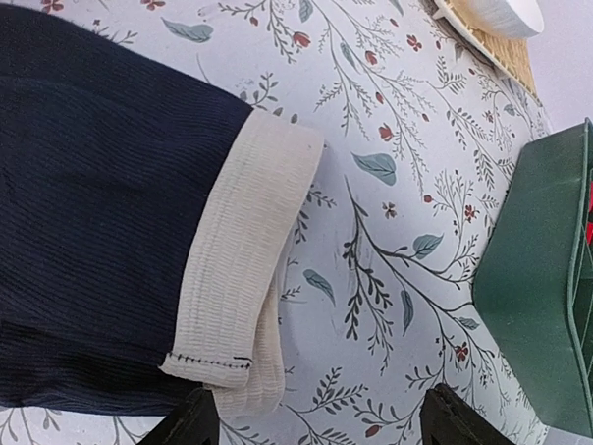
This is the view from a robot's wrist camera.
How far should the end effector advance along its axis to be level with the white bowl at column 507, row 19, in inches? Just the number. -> 8.4
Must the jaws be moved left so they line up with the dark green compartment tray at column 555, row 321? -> No
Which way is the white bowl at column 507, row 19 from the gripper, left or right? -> right
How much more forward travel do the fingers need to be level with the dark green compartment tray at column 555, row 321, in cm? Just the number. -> 6.8
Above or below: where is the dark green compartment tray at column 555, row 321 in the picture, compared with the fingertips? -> Above
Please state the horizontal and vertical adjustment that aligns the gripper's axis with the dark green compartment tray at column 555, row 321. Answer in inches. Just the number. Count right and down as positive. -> (6.0, 1.4)
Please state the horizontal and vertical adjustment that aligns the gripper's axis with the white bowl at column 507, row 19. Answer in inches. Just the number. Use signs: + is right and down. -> (6.6, -6.5)
